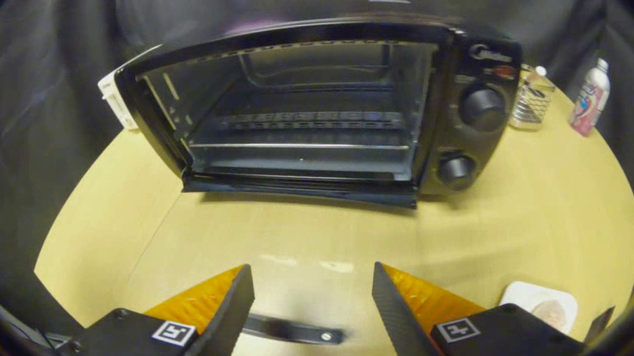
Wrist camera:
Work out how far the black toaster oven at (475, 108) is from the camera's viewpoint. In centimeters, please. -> That's 14.5 cm.
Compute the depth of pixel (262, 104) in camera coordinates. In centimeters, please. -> 35.5 cm or so.
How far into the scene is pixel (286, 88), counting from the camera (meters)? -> About 0.385 m.
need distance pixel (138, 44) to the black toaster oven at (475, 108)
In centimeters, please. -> 102.3 cm
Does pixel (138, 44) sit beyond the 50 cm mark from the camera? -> Yes.
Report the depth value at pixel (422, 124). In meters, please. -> Close to 0.191 m.
